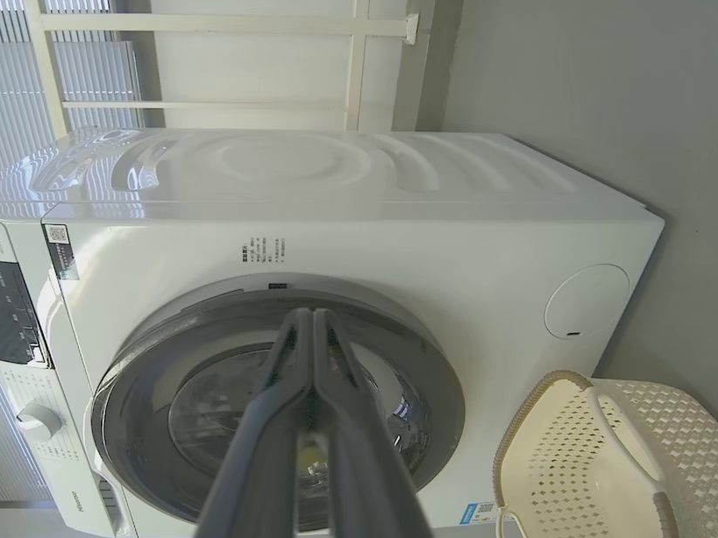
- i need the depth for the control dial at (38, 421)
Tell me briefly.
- The camera sees the control dial at (38, 421) at a depth of 50.1 centimetres.
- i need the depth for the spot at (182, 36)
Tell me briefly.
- The camera sees the spot at (182, 36) at a depth of 99.5 centimetres.
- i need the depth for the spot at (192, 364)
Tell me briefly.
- The camera sees the spot at (192, 364) at a depth of 47.0 centimetres.
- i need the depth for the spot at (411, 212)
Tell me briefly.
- The camera sees the spot at (411, 212) at a depth of 46.9 centimetres.
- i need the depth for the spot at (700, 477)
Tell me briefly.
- The camera sees the spot at (700, 477) at a depth of 40.6 centimetres.
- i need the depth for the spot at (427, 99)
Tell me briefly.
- The camera sees the spot at (427, 99) at a depth of 108.6 centimetres.
